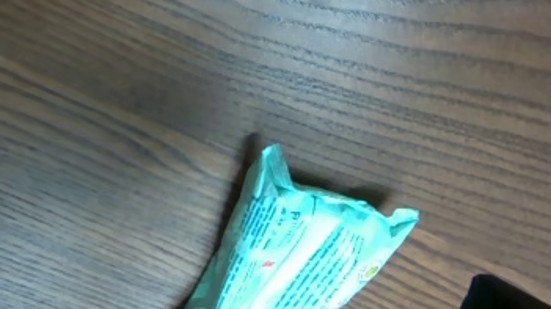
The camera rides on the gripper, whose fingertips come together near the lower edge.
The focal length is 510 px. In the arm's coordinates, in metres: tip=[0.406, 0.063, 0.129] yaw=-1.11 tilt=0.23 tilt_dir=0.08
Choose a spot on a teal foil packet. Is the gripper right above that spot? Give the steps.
Teal foil packet: at (310, 242)
Where the gripper would land: (187, 120)
Error right in the picture ~ 0.050 m
Error up in the picture ~ -0.046 m
Picture right, in the arm's axes = (cos(yaw), sin(yaw)) = (cos(-1.11), sin(-1.11)) = (0.445, -0.896)
Picture up, in the arm's axes = (-sin(yaw), cos(yaw)) = (0.896, 0.445)
Move = error right * picture right + error up * picture up = 0.050 * (0.445, -0.896) + (-0.046) * (0.896, 0.445) = (-0.019, -0.065) m
New position = tip + move = (0.406, 0.063) + (-0.019, -0.065) = (0.387, -0.002) m
Length of the move = sqrt((-0.019)**2 + (-0.065)**2) = 0.068 m
Lined up (within 0.02 m)? 0.068 >= 0.02, so no
